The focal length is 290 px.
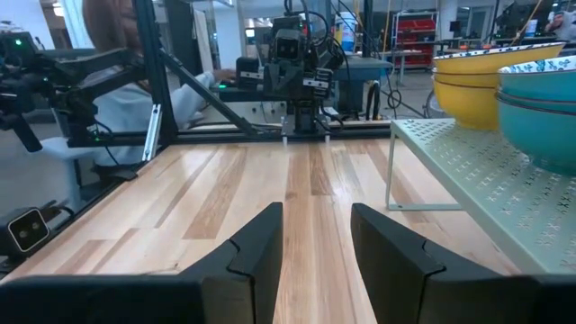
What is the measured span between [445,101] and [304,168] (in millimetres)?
312

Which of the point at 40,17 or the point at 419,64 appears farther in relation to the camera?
the point at 419,64

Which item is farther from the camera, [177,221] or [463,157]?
[177,221]

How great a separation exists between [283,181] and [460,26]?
4.47 metres

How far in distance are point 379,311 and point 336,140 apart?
67.6 centimetres

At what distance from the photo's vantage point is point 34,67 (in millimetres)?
658

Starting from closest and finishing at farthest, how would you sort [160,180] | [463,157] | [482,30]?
[463,157] < [160,180] < [482,30]

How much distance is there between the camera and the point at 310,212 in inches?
17.22

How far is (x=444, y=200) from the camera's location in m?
0.45

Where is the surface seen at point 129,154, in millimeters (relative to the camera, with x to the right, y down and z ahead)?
(-438, -28, 793)

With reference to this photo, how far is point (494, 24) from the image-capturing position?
3825 millimetres

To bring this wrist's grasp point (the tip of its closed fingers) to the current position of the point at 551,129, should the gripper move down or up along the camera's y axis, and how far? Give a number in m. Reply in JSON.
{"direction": "up", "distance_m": 0.043}

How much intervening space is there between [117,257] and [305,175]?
1.081 feet

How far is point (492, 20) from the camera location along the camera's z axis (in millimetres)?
3840

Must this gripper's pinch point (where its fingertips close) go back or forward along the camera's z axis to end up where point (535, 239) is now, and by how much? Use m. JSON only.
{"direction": "forward", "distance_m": 0.046}

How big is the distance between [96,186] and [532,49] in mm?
714

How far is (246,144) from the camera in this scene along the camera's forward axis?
2.466 feet

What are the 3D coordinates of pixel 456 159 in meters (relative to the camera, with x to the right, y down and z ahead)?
(0.149, -0.004, 0.260)

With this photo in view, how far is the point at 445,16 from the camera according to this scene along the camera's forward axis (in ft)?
12.70

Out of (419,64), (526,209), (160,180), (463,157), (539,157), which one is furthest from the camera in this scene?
(419,64)

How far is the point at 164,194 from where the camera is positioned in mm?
509

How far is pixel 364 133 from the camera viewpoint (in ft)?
2.46

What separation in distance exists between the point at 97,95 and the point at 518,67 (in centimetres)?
87.1

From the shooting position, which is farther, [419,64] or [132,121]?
[419,64]

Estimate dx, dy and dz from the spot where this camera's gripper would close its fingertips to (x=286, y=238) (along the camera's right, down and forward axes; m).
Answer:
(-0.014, 0.079, 0.273)

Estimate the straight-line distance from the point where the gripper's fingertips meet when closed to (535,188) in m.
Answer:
0.19

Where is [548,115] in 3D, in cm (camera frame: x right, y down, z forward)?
(17.3, -3.3, 19.4)
